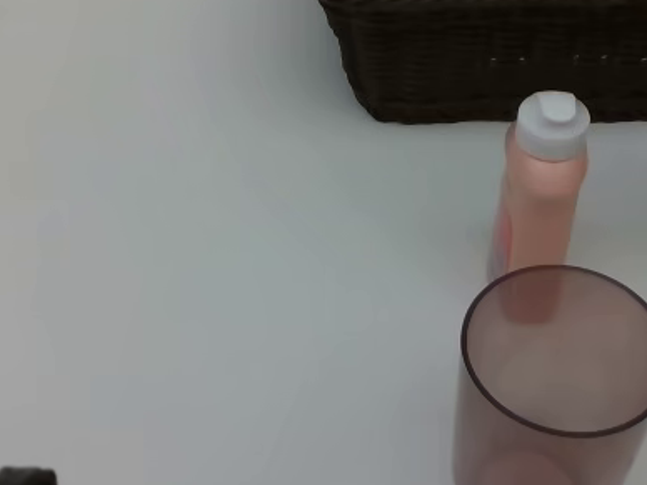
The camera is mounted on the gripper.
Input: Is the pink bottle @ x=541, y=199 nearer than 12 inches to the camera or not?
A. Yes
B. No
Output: B
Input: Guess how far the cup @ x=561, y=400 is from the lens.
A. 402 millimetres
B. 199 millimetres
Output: A
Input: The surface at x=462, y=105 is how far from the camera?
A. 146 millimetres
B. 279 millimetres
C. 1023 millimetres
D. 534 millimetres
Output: D
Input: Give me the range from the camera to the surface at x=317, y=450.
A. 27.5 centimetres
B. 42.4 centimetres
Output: B
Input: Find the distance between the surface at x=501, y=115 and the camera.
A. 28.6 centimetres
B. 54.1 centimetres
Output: B
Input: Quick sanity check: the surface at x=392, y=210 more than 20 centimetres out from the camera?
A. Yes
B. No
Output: A
